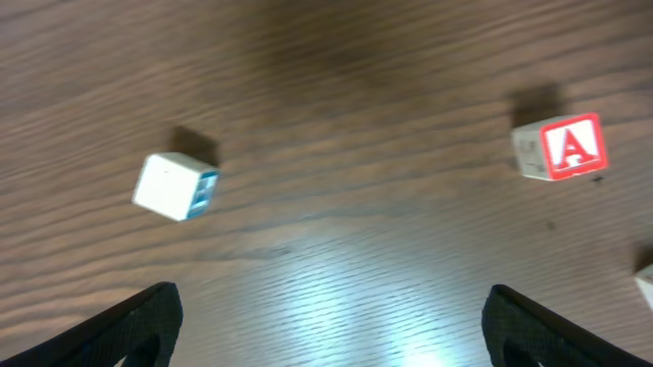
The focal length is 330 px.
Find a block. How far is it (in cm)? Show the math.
Position in the image: (178, 179)
Edges: (140, 174), (211, 197)
Apparent size = sqrt((211 - 140)^2 + (197 - 174)^2) = 75 px
Actual size ≈ 4.2 cm
Distance from the camera = focal length * actual size / apparent size = 330 * 4.2 / 75 = 18.5 cm
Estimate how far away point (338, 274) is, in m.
0.216
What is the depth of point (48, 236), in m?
0.225
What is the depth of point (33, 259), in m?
0.227
